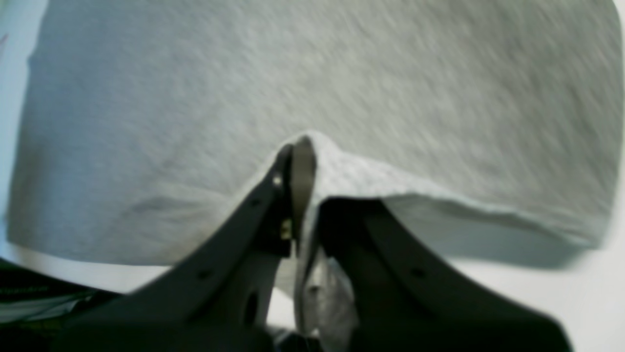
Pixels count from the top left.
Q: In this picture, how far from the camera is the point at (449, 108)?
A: Roughly 16 cm
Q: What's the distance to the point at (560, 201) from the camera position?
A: Roughly 14 cm
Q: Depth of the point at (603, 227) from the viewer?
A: Roughly 13 cm
